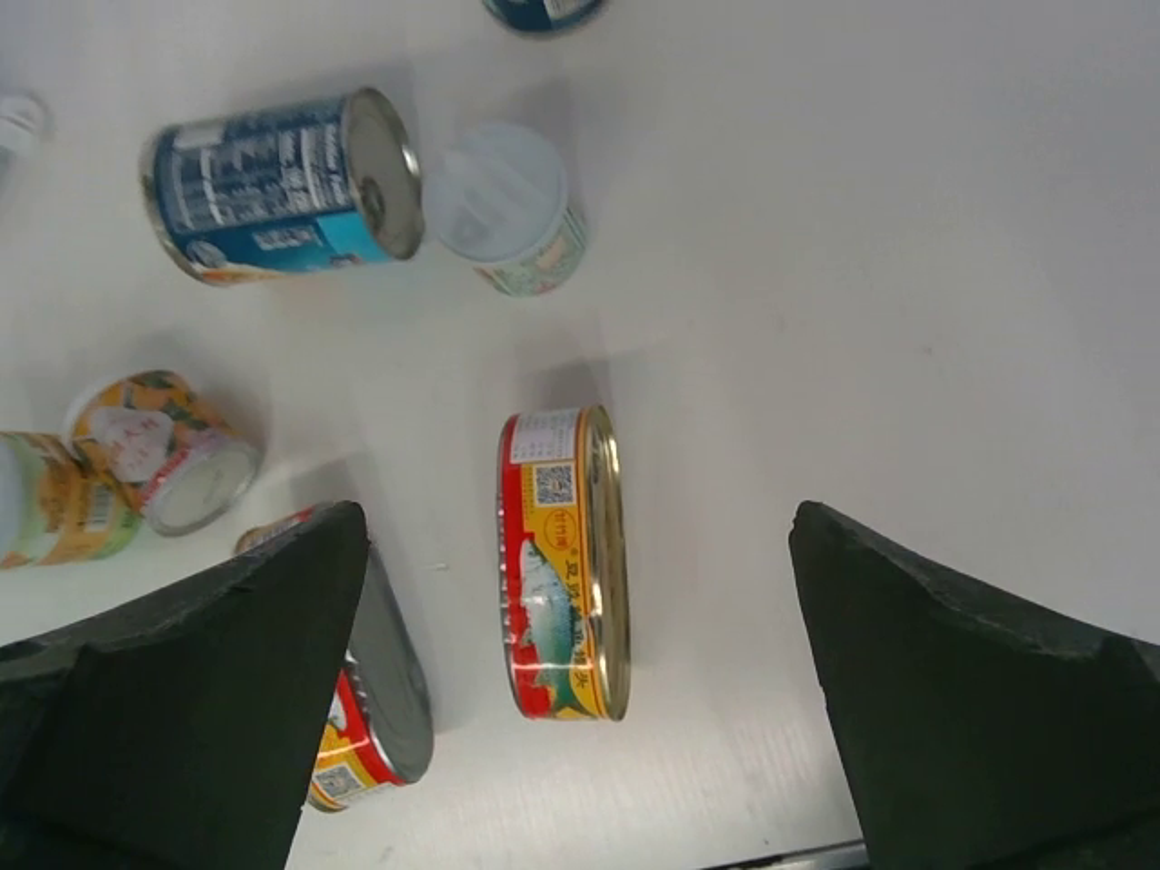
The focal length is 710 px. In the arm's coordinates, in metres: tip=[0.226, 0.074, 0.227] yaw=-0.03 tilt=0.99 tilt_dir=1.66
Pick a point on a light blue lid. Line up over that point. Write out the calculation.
Light blue lid: pixel (497, 194)
Where the gripper would land: (657, 501)
Error right in the image ≈ -0.066 m
Error up in the image ≈ 0.140 m
Image right, in the arm's axes = (cos(yaw), sin(yaw)) = (cos(-0.03), sin(-0.03)) = (1.000, -0.030)
Image up, in the arm's axes = (-sin(yaw), cos(yaw)) = (0.030, 1.000)
Move = error right × image right + error up × image up = -0.066 × (1.000, -0.030) + 0.140 × (0.030, 1.000) = (-0.062, 0.142) m
Target = tip + move = (0.226, 0.074) + (-0.062, 0.142) = (0.164, 0.216) m
Distance to move = √((-0.062)² + 0.142²) = 0.155 m
Lined up to begin with (within 0.02 m)? 0.155 ≥ 0.02, so no
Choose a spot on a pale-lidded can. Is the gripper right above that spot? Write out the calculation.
Pale-lidded can: pixel (142, 430)
Where the gripper would land: (657, 501)
Error right in the image ≈ -0.255 m
Error up in the image ≈ 0.036 m
Image right, in the arm's axes = (cos(yaw), sin(yaw)) = (cos(-0.03), sin(-0.03)) = (1.000, -0.030)
Image up, in the arm's axes = (-sin(yaw), cos(yaw)) = (0.030, 1.000)
Move = error right × image right + error up × image up = -0.255 × (1.000, -0.030) + 0.036 × (0.030, 1.000) = (-0.254, 0.044) m
Target = tip + move = (0.226, 0.074) + (-0.254, 0.044) = (-0.028, 0.118) m
Distance to move = √((-0.254)² + 0.044²) = 0.258 m
Lined up (within 0.02 m)? 0.258 ≥ 0.02, so no
